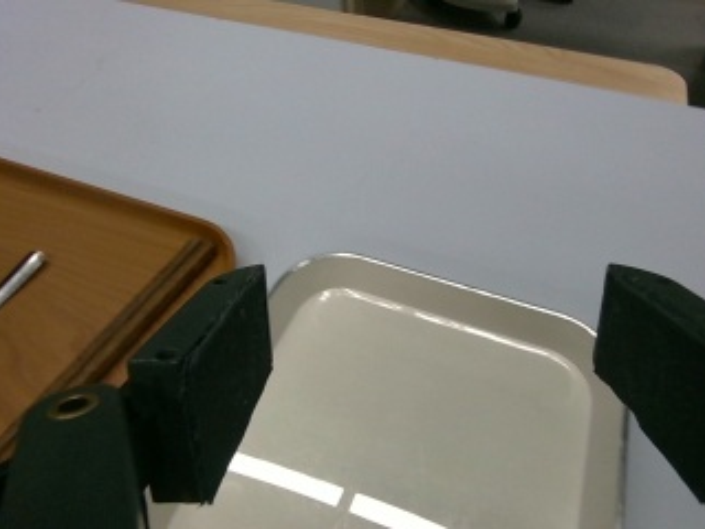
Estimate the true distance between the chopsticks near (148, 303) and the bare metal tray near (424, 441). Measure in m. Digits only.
0.137
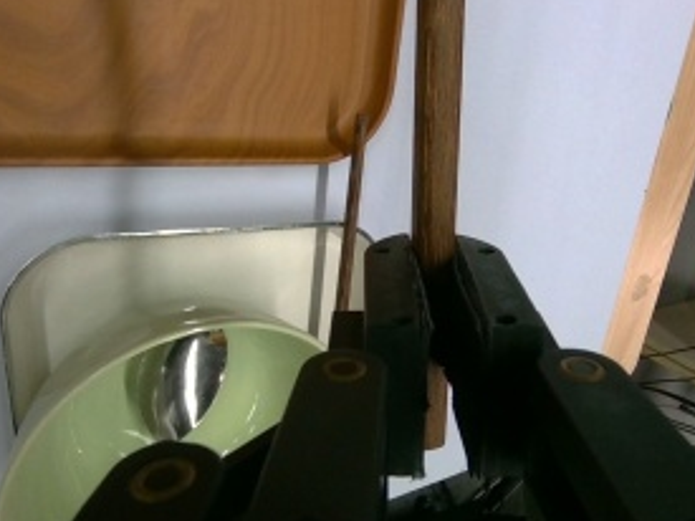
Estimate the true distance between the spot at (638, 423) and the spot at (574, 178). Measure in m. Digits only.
0.293
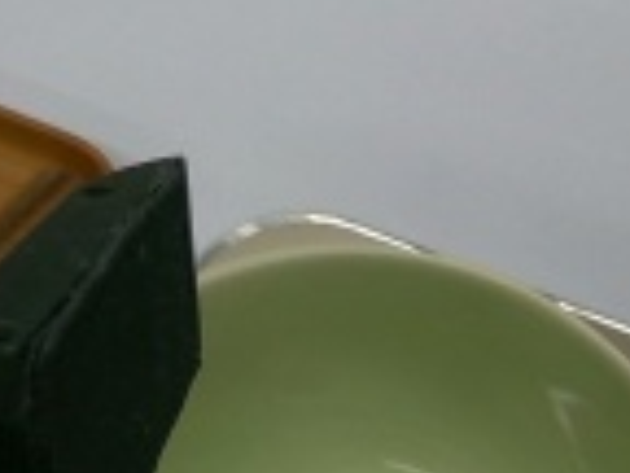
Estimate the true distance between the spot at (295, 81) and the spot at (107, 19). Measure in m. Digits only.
0.071
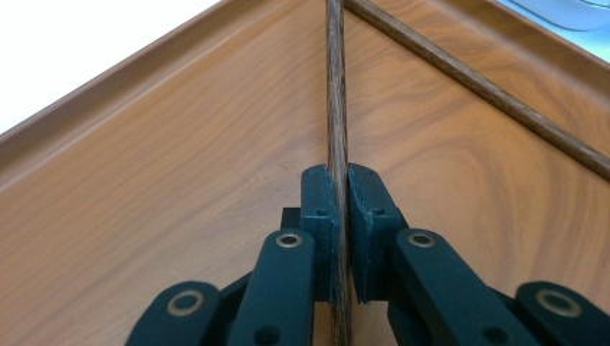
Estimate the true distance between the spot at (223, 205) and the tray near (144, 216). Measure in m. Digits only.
0.029
